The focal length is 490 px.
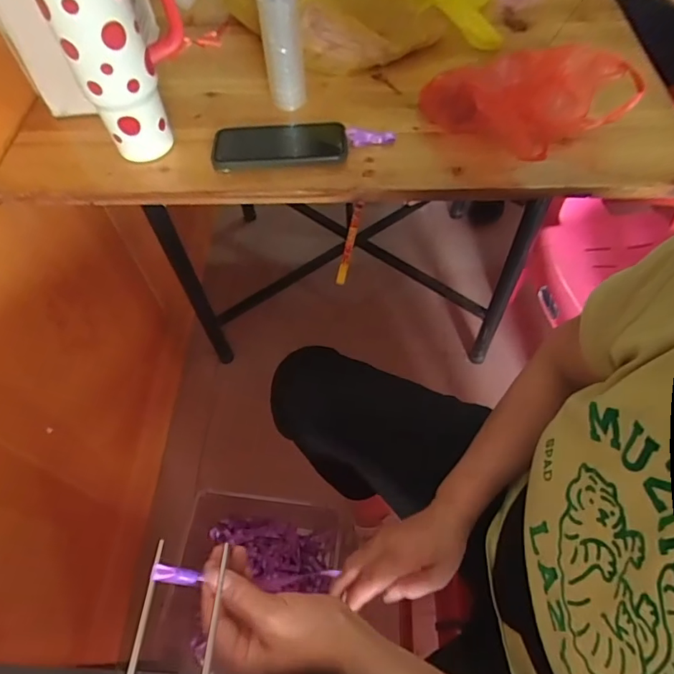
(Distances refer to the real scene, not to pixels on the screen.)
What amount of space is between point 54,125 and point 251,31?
1.102 feet

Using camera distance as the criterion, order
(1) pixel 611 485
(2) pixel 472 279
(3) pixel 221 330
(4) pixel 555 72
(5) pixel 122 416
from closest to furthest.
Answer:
(1) pixel 611 485, (4) pixel 555 72, (5) pixel 122 416, (3) pixel 221 330, (2) pixel 472 279

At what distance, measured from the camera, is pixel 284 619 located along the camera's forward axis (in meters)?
0.335

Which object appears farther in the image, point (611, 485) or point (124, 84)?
point (124, 84)

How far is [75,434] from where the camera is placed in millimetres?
815

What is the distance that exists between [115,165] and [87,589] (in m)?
0.667

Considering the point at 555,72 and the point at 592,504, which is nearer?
the point at 592,504

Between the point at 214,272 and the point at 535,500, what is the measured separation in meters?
1.323

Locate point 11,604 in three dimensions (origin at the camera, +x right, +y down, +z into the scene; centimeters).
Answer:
(-43.9, 36.0, 65.5)

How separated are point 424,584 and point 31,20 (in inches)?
29.35

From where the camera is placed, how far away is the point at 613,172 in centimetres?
58.8

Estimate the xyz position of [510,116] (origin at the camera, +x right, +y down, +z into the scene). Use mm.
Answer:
(202, -257, 566)

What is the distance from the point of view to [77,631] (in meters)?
0.754

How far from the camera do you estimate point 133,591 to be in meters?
0.875

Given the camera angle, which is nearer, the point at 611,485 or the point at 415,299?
the point at 611,485

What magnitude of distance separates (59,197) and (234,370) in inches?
32.31

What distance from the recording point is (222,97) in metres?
0.696

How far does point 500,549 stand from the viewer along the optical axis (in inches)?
19.04

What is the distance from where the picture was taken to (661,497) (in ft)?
0.879

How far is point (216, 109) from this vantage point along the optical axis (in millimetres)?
680

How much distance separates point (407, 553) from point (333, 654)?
0.501ft

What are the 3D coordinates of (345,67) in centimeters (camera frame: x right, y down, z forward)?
(1.3, -38.4, 69.3)

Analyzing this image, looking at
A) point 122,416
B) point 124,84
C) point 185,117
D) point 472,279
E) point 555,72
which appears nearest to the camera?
point 124,84
